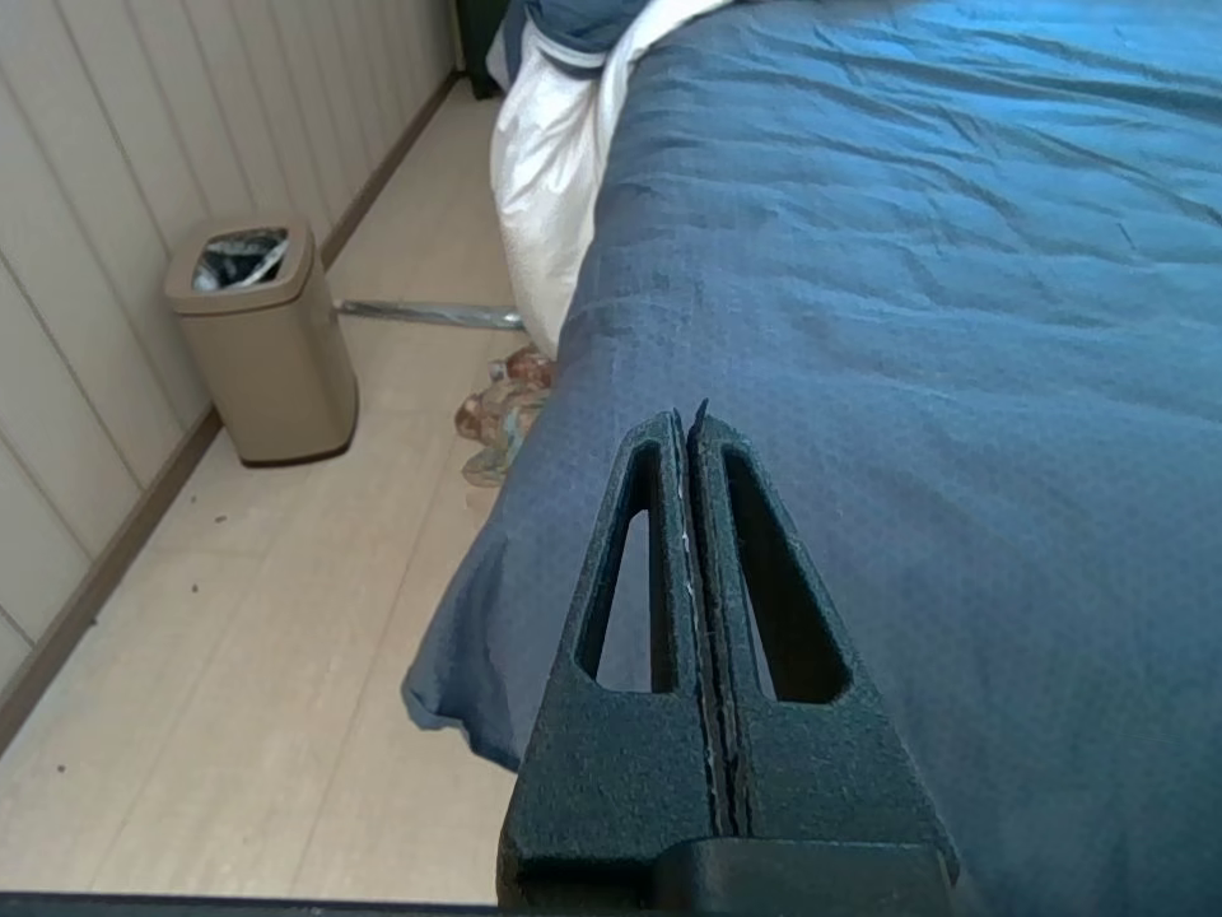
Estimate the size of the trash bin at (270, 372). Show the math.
Actual size ~ 32.6 cm
Edges: (227, 221), (296, 462)
Size in pixels = sqrt((296 - 227)**2 + (462 - 221)**2) = 251 px
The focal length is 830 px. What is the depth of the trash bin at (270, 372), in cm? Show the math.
Depth = focal length * actual size / size in pixels = 830 * 32.6 / 251 = 107.8 cm
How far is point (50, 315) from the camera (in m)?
0.889
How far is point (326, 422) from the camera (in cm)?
111.7
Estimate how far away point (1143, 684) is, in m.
0.331
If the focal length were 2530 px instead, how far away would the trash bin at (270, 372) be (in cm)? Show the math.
Depth = focal length * actual size / size in pixels = 2530 * 32.6 / 251 = 328.6 cm
